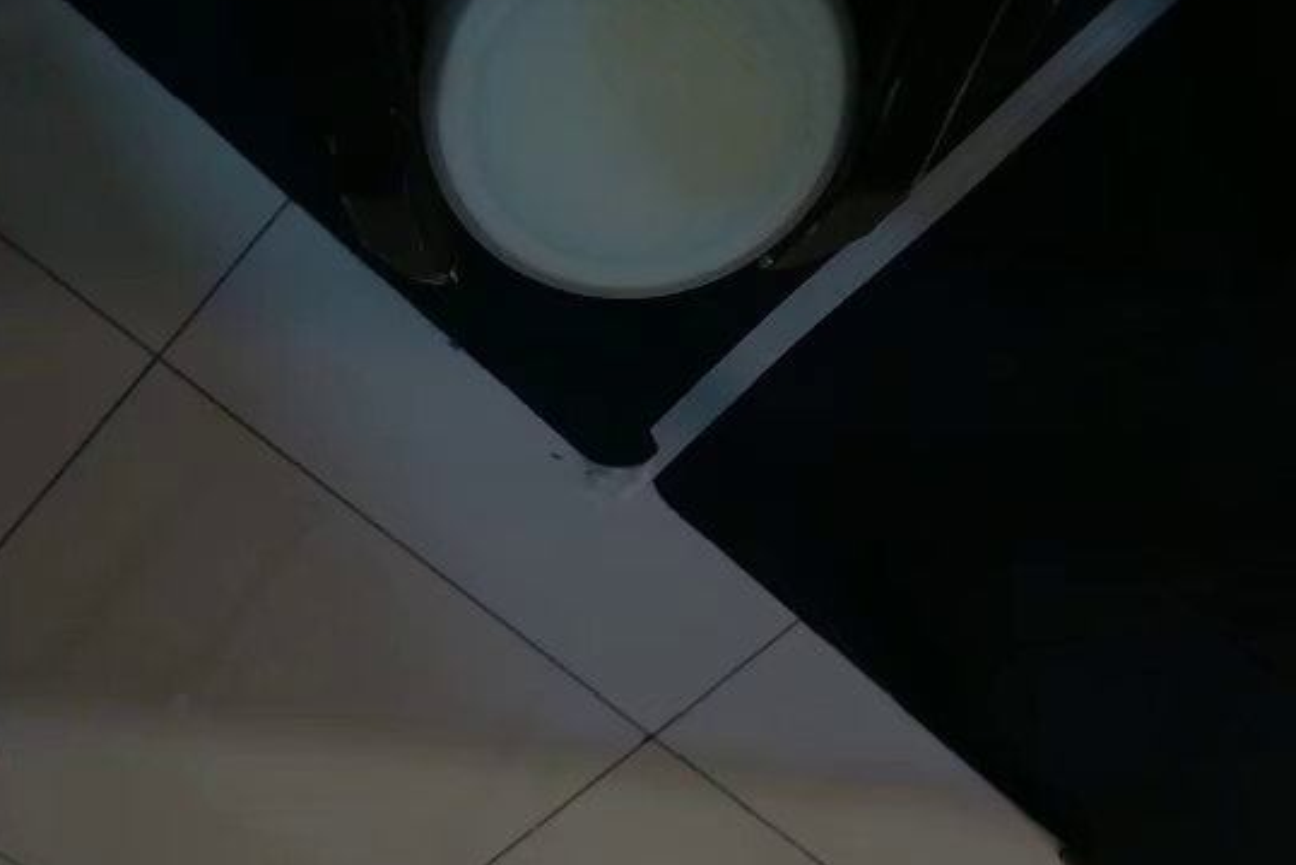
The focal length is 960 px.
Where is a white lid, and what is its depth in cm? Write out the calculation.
Location: (639, 104)
Endpoints: (434, 99), (844, 99)
Apparent span = 844 - 434 = 410 px
Physical span ≈ 3.1 cm
Depth = focal length · physical span / apparent span = 960 · 3.1 / 410 = 7.3 cm
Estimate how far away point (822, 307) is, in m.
0.80
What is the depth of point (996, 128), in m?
0.75
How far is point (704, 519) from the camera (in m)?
0.89
